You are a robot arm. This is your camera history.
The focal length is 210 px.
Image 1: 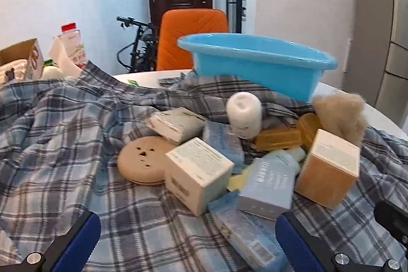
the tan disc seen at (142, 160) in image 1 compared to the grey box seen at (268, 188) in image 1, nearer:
the grey box
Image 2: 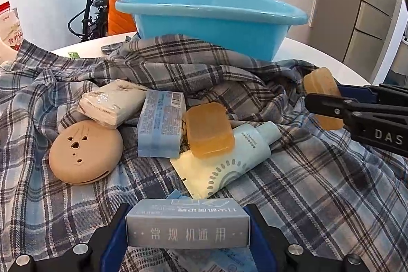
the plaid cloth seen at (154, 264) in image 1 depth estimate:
16.6 centimetres
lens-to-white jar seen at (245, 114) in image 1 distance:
21.8 centimetres
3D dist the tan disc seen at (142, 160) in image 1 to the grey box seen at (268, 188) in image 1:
14.6 centimetres
